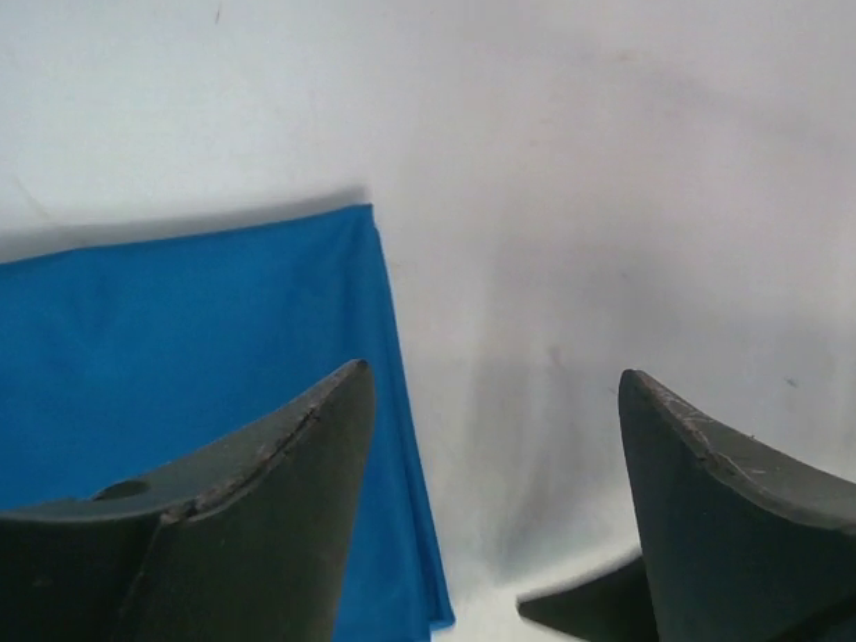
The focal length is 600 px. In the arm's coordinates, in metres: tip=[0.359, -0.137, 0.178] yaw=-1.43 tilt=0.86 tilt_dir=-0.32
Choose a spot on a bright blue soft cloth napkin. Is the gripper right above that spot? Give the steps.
Bright blue soft cloth napkin: pixel (101, 354)
Where the gripper would land: (336, 306)
Error right in the picture ≈ -0.103 m
Error up in the picture ≈ -0.014 m
Picture right, in the arm's axes = (cos(yaw), sin(yaw)) = (cos(-1.43), sin(-1.43)) = (0.140, -0.990)
Picture up, in the arm's axes = (-sin(yaw), cos(yaw)) = (0.990, 0.140)
Move = error right · picture right + error up · picture up = -0.103 · (0.140, -0.990) + (-0.014) · (0.990, 0.140) = (-0.028, 0.100) m
Target = tip + move = (0.359, -0.137) + (-0.028, 0.100) = (0.331, -0.037) m
Distance to move = √((-0.028)² + 0.100²) = 0.104 m
Lined up (within 0.02 m)? 0.104 ≥ 0.02, so no
